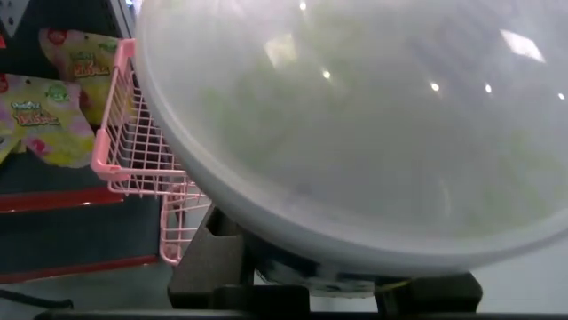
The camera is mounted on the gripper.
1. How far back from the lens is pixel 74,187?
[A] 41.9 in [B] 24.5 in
[B] 24.5 in
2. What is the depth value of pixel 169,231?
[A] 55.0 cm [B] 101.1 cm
[B] 101.1 cm
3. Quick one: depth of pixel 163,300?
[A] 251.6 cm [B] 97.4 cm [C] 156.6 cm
[B] 97.4 cm
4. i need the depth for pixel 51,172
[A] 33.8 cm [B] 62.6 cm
[B] 62.6 cm
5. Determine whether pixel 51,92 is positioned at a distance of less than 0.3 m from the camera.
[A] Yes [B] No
[B] No
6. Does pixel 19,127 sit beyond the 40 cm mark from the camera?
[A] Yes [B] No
[A] Yes
